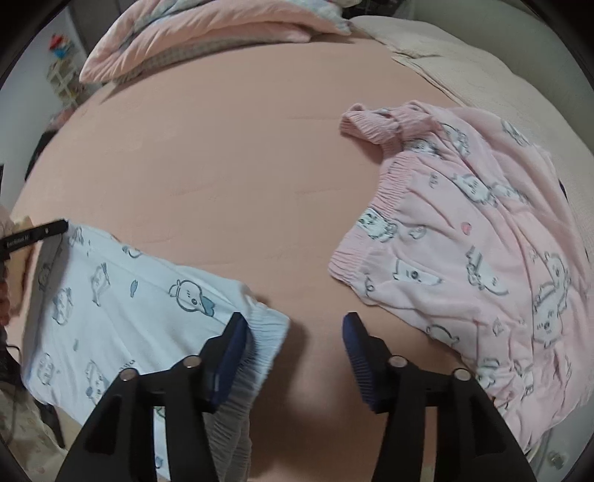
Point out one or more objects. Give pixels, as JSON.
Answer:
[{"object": "pink printed garment", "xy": [463, 241]}]

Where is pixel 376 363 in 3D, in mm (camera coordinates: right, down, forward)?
(31, 40, 76)

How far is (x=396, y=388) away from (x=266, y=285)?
121 mm

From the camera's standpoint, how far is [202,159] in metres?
0.223

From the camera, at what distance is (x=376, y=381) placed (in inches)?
2.67

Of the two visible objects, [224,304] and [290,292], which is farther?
[290,292]

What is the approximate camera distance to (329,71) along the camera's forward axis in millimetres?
317

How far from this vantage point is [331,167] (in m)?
0.209

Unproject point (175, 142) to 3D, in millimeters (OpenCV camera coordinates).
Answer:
(-156, -151, 240)

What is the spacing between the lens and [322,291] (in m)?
0.162

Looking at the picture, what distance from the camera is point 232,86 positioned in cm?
30.1

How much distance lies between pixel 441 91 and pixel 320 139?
33.3 cm

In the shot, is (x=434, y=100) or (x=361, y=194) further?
(x=434, y=100)

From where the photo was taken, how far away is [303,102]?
0.266 m

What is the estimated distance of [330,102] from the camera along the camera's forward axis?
10.34 inches

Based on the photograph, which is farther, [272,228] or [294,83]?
[294,83]

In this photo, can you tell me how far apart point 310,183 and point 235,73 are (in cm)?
35.0

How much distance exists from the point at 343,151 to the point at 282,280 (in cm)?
15.0
